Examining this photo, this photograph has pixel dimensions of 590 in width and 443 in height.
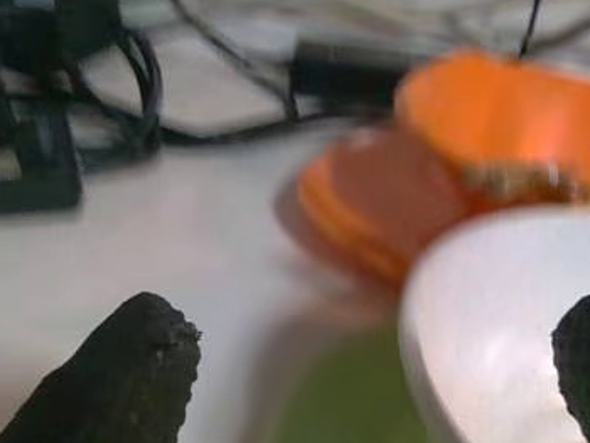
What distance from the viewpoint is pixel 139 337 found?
0.086 meters

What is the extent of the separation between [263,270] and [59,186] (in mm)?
101

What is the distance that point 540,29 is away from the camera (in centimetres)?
50.4

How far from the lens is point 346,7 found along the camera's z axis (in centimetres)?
52.9

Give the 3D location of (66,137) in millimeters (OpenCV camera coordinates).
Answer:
(-111, -40, 343)

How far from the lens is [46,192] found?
0.314 m

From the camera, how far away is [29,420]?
0.069 meters

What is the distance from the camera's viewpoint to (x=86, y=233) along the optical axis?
1.054ft

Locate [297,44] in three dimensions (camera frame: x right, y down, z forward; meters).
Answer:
(0.002, -0.133, 0.536)

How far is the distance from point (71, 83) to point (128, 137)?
0.291 feet

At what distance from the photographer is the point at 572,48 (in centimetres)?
50.9

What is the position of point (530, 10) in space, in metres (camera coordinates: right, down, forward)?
(0.169, -0.150, 0.499)

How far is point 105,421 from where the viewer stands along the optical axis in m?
0.069

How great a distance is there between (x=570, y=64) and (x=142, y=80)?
0.319 metres

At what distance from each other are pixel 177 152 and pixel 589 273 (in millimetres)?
262

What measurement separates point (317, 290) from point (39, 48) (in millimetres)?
279

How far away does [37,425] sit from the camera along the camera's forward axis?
0.223 ft
